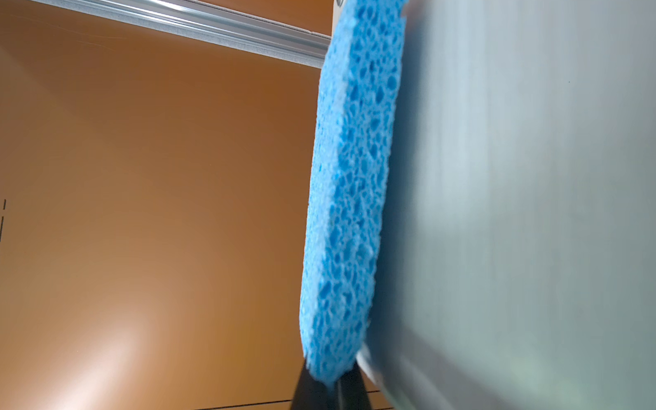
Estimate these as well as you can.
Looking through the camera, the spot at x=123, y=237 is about 0.46 m away.
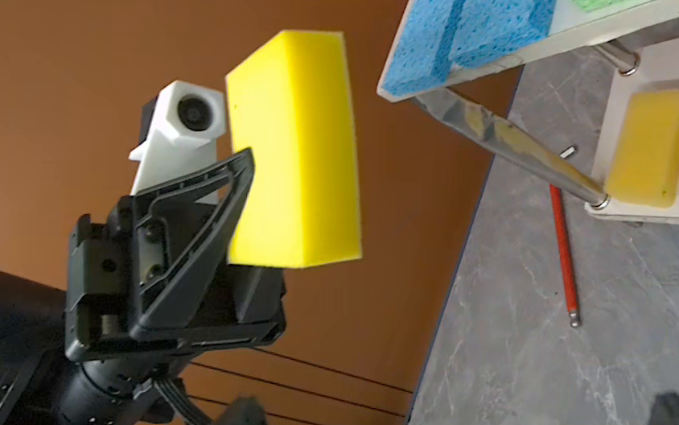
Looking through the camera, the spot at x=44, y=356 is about 0.34 m away.
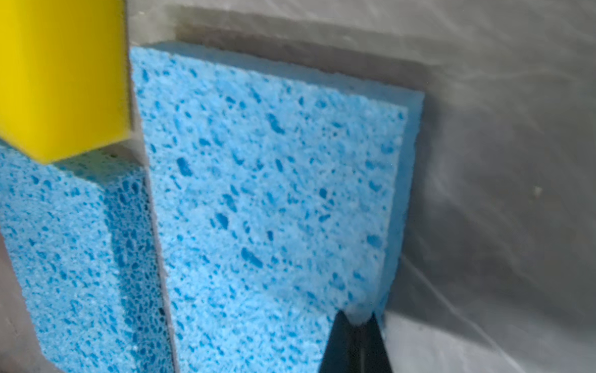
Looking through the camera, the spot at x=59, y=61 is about 0.10 m away.
